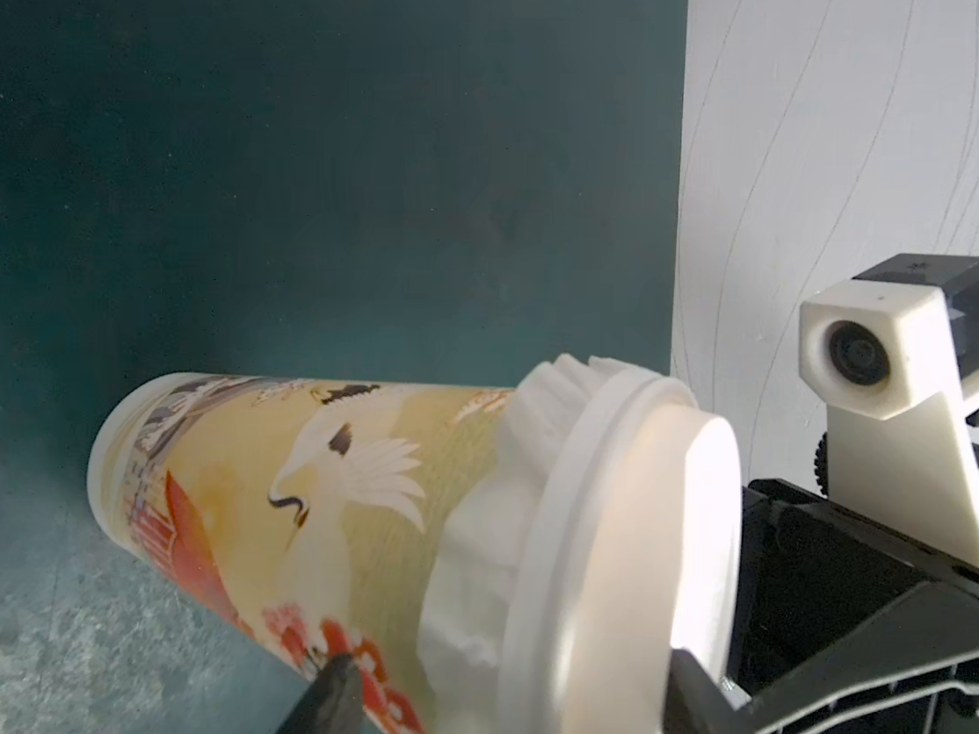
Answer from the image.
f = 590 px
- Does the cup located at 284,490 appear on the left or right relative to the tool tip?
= left
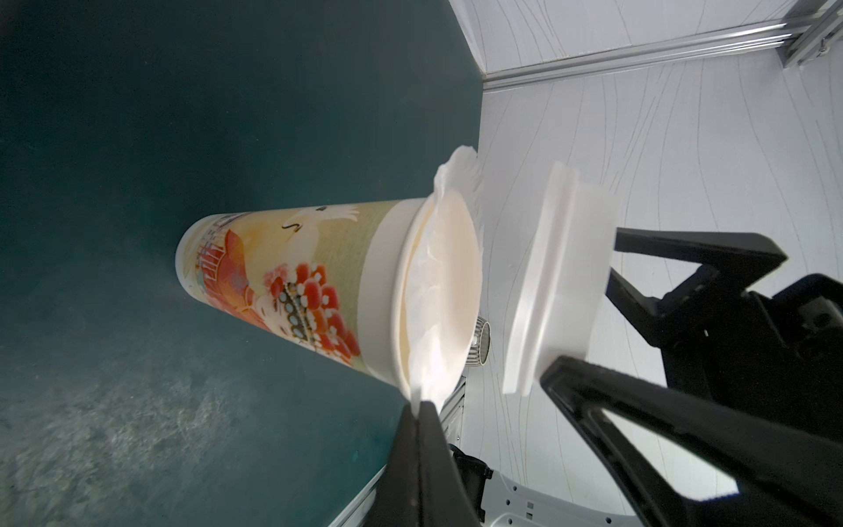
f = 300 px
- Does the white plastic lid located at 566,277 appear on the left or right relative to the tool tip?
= right
